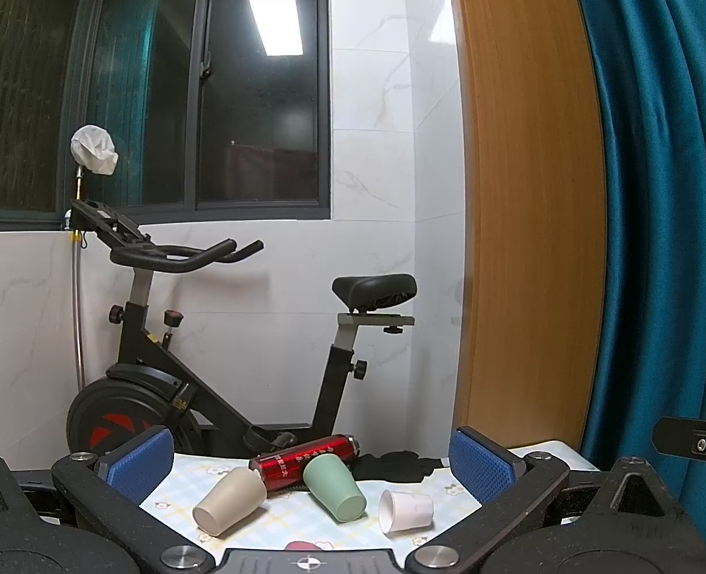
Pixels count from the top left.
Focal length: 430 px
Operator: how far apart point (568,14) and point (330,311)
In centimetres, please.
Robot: Best guess: 107.3 cm.
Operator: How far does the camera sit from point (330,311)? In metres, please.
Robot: 1.334 m from the camera.
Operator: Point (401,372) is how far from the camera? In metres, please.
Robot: I'd estimate 1.363 m.
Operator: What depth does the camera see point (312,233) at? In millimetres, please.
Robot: The depth is 1316 mm.
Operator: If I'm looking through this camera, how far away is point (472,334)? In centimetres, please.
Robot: It's about 77.0 cm away.
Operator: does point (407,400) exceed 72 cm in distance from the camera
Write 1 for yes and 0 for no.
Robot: 1
